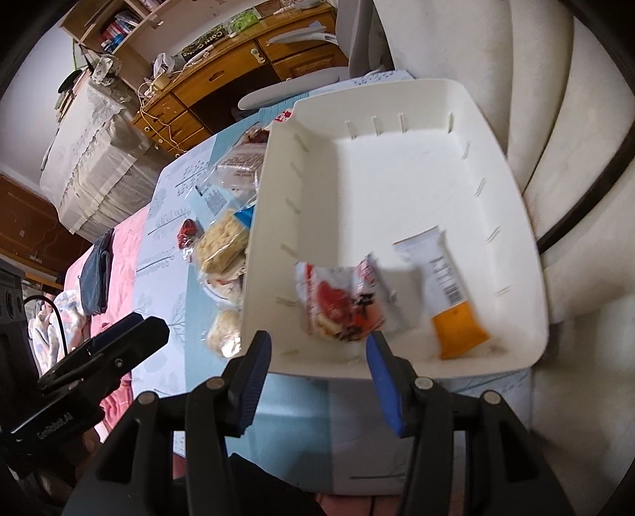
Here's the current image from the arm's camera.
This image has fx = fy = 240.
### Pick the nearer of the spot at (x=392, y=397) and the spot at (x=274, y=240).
spot at (x=392, y=397)

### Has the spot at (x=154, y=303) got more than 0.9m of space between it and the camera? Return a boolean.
False

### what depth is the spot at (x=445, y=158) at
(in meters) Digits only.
0.257

